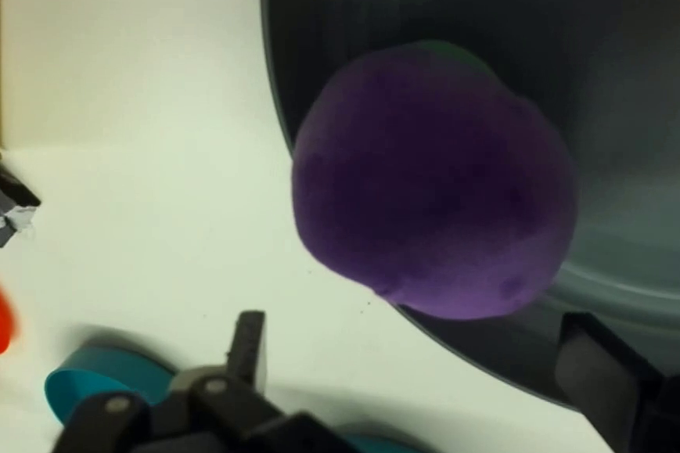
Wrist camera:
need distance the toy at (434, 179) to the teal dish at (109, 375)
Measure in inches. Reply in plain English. As the crow flies, the toy at (434, 179) to the teal dish at (109, 375) is 10.1 in.
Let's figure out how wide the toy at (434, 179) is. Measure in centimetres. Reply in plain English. The width of the toy at (434, 179) is 7.6 cm.
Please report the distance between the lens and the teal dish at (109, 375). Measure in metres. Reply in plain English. From the viewpoint of this photo, the teal dish at (109, 375) is 0.332 m away.
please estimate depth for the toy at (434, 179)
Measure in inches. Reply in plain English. The camera is separated from the toy at (434, 179) by 5.3 in.
